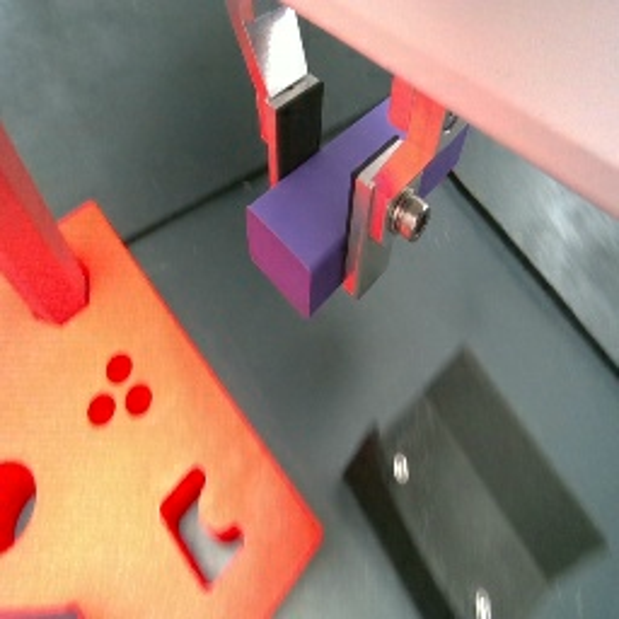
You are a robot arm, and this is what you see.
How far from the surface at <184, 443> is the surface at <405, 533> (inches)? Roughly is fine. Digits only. 5
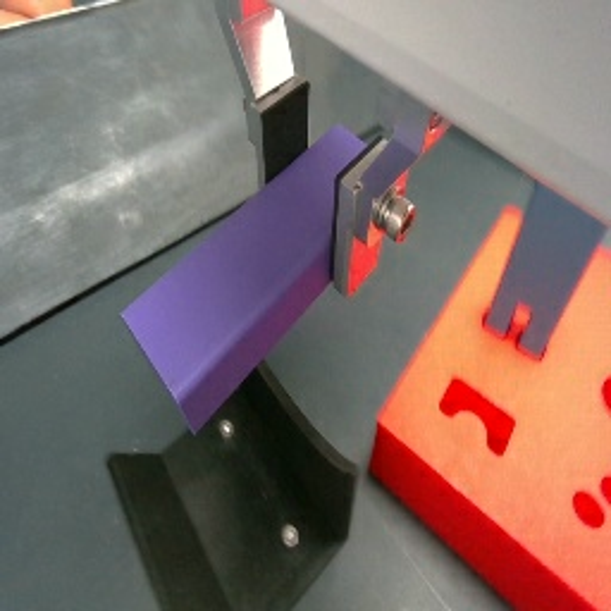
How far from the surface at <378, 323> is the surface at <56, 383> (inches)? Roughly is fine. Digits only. 11
